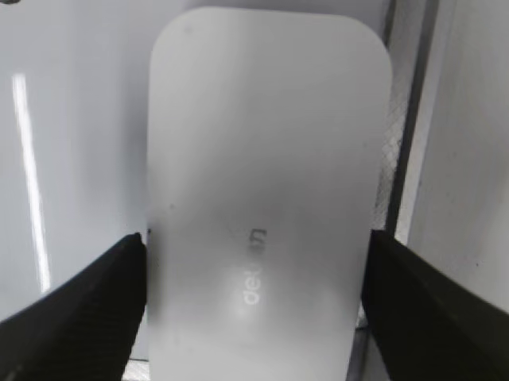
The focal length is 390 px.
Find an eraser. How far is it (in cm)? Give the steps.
Position in the image: (262, 159)
Edges: (149, 192), (375, 198)
Span in the image = √((375 − 149)² + (198 − 192)²) = 226 px
Actual span ≈ 6.3 cm
Depth = focal length × actual span / span in the image = 390 × 6.3 / 226 = 10.9 cm
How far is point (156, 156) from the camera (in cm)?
10.8
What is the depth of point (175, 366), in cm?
12.0
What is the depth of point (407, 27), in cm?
12.0
